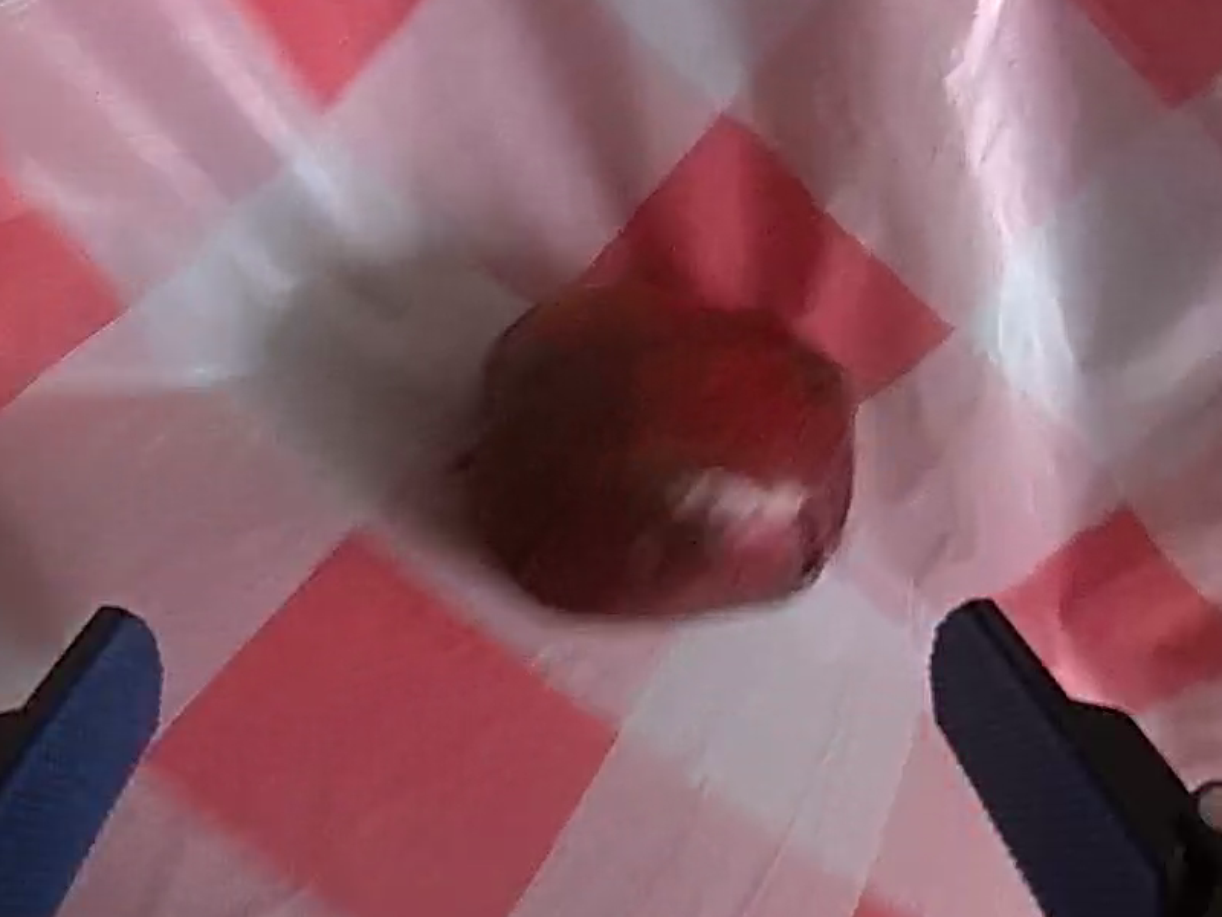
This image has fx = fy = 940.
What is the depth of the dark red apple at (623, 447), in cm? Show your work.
Real size: about 6.0 cm
Edge pixels: (475, 410), (850, 504)
Size in the image = sqrt((850 - 475)^2 + (504 - 410)^2) = 387 px
Depth = focal length * real size / size in the image = 940 * 6.0 / 387 = 14.6 cm
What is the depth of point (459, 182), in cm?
17.6
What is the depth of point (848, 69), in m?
0.145
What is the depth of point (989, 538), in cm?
17.4
